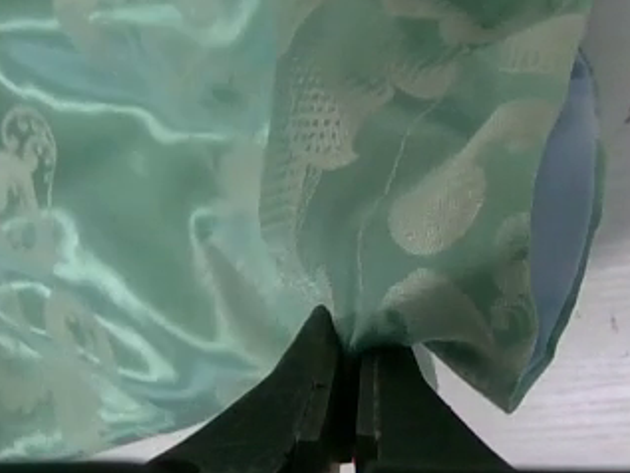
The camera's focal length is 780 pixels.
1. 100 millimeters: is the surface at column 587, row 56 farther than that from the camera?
Yes.
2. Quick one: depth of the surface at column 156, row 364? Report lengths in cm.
32.1 centimeters.
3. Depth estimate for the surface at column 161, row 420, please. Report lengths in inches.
13.5 inches.
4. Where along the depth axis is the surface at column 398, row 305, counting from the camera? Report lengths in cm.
13.0 centimeters.
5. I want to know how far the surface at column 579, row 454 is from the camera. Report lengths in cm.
24.8 centimeters.
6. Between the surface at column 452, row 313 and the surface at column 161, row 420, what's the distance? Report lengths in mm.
236 millimeters.
